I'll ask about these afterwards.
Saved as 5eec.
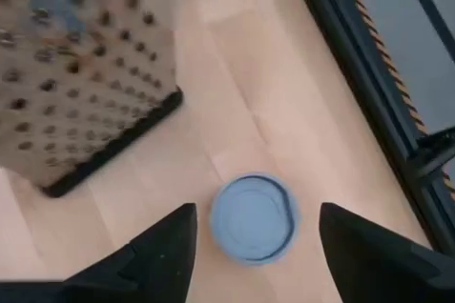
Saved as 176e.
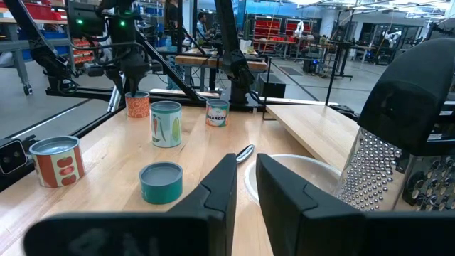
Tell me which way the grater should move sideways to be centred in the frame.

left

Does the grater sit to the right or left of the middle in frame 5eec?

left

